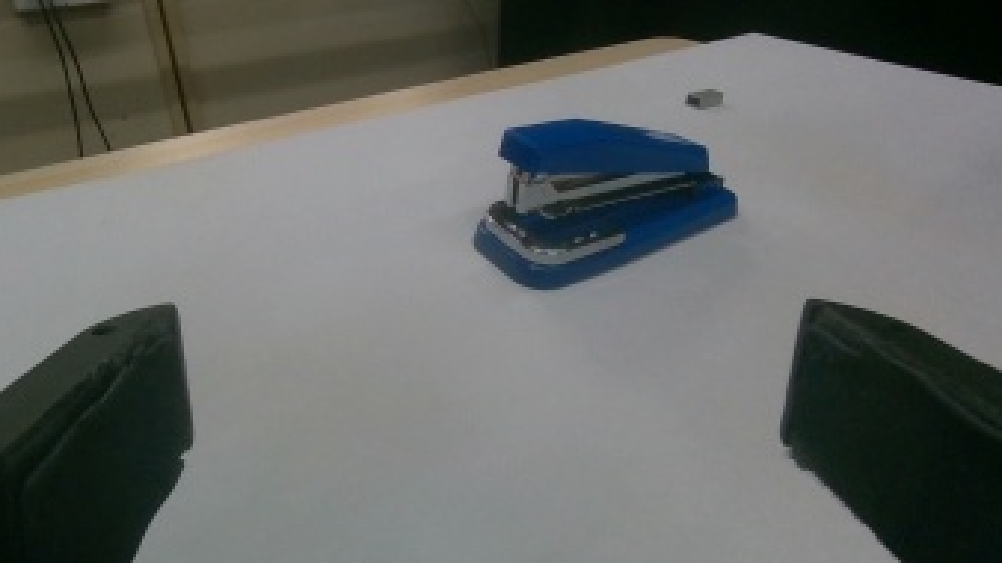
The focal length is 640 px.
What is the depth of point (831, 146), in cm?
39.9
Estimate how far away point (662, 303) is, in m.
0.267
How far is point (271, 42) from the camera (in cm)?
149.2
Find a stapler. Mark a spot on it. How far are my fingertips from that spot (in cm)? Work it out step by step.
Where the fingertips would meet: pixel (480, 324), depth ≈ 11.2 cm
Stapler: pixel (615, 191), depth ≈ 29.4 cm
Forward = object depth - fingertip depth = 29.4 - 11.2 = 18.2 cm
Right of the fingertips ≈ 7.9 cm
Down from the fingertips ≈ -5.0 cm
Distance = √(forward² + right² + down²) = √(18.2² + 7.9² + (-5.0)²) = 20.5 cm
